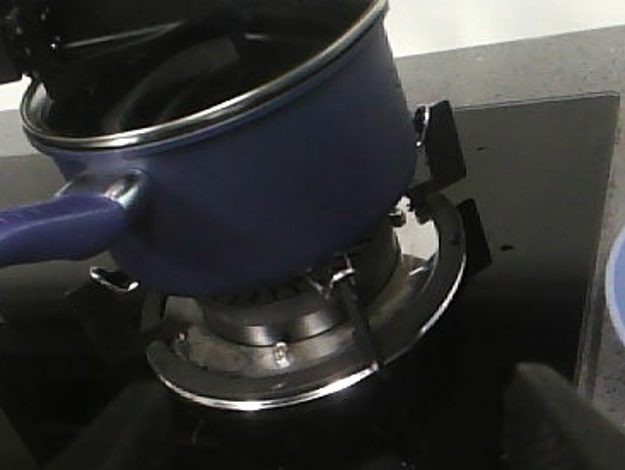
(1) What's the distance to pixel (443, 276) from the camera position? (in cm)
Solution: It's roughly 41.2 cm from the lens.
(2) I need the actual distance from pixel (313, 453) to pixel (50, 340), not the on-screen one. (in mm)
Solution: Roughly 207 mm.
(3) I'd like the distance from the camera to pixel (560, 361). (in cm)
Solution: Looks like 35.2 cm.
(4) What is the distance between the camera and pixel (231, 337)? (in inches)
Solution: Around 16.3 in.
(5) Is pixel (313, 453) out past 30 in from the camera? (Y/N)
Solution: N
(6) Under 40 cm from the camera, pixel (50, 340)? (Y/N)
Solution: N
